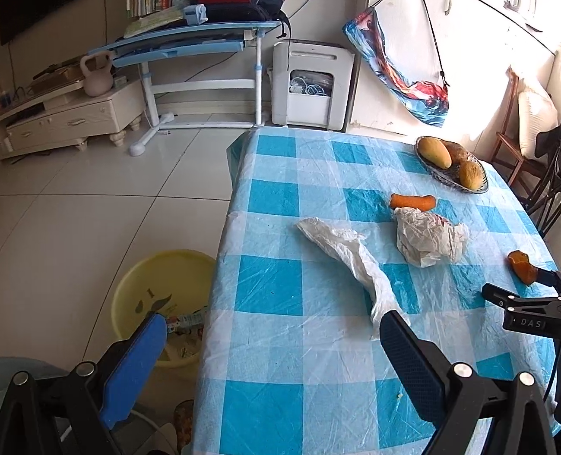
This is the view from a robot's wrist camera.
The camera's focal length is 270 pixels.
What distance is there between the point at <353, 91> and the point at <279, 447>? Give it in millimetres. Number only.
1309
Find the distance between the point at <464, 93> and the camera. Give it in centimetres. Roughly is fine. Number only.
99
